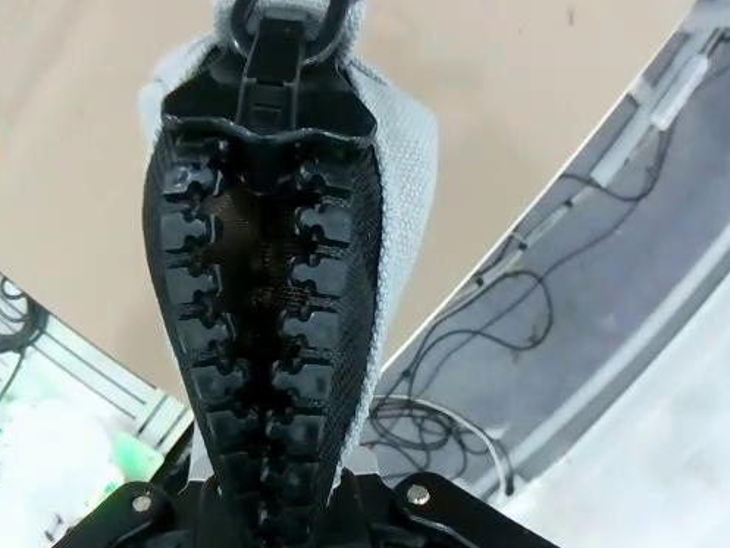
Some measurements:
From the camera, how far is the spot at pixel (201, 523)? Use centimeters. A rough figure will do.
9 cm
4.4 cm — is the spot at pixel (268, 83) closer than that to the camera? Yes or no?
no
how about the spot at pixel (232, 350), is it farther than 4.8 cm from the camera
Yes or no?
yes
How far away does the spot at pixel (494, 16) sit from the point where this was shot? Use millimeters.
358 mm
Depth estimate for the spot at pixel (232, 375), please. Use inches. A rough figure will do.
3 in
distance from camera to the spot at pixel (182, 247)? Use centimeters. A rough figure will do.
8 cm
